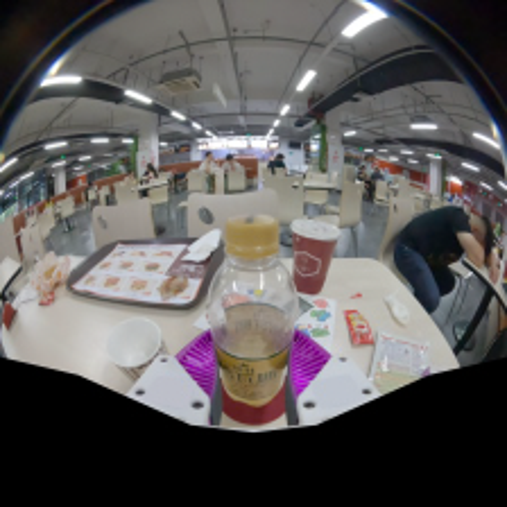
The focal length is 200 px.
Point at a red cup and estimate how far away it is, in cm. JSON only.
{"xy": [313, 243], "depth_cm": 30.8}
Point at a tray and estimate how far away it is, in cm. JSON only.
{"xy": [93, 256], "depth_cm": 44.7}
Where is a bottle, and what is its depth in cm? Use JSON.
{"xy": [252, 299], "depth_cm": 8.9}
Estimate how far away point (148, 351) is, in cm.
19.6
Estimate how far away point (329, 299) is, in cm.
34.5
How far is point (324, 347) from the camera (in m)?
0.25
